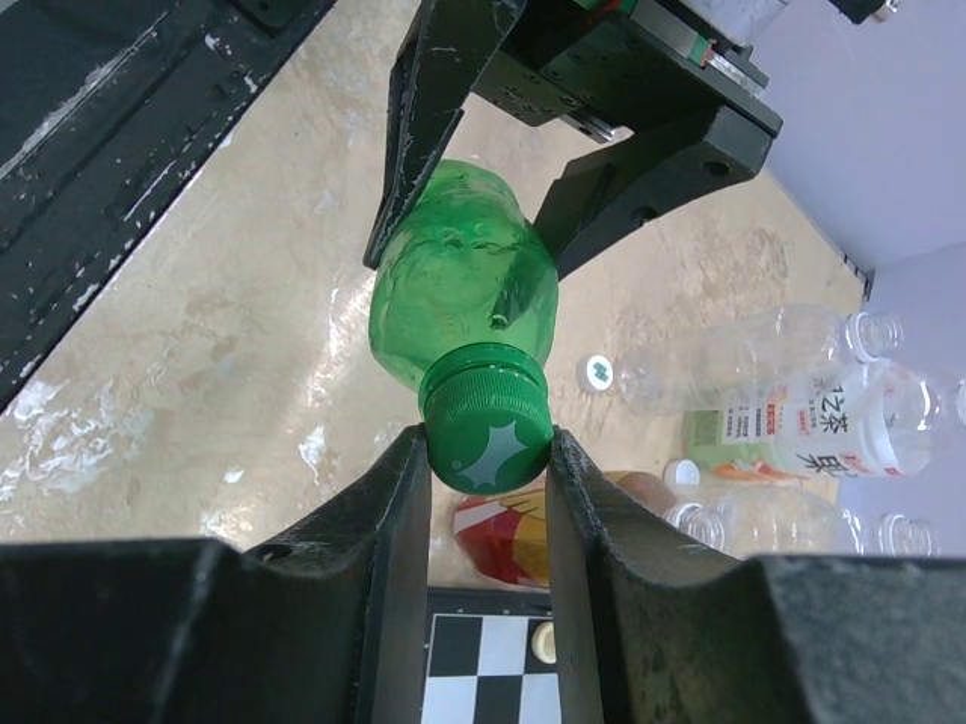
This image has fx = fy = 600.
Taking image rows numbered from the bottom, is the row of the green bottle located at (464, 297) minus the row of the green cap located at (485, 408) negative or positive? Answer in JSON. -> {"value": "positive"}
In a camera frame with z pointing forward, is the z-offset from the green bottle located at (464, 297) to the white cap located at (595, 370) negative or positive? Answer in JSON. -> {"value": "positive"}
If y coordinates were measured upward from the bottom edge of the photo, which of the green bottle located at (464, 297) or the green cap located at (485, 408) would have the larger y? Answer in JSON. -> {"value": "the green bottle"}
